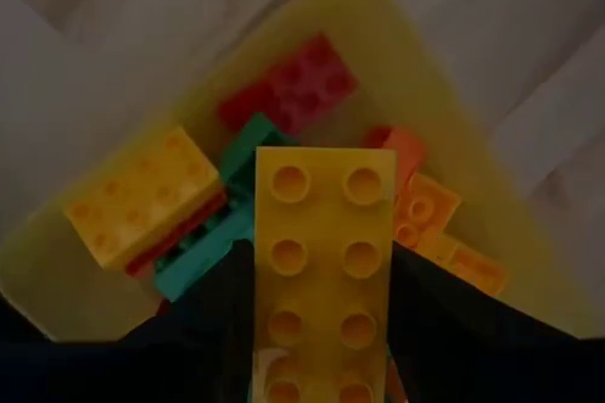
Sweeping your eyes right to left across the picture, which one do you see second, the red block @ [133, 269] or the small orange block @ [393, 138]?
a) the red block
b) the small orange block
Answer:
a) the red block
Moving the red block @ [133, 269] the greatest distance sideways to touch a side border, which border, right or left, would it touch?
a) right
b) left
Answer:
a) right
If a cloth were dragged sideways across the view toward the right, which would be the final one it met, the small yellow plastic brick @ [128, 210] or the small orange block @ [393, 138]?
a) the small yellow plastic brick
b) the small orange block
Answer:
b) the small orange block
